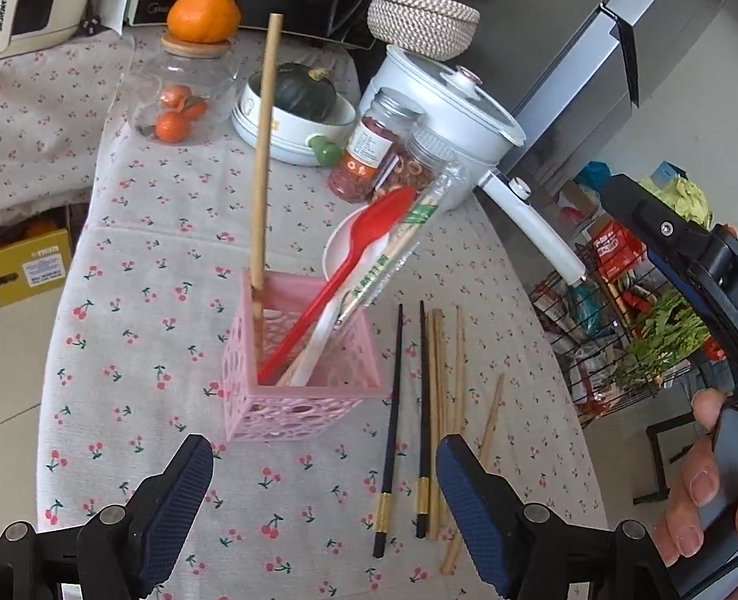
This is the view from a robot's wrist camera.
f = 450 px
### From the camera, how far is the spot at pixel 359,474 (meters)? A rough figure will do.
0.26

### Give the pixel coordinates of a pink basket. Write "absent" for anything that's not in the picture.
305,359

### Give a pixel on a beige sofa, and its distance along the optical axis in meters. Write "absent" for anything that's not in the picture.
absent

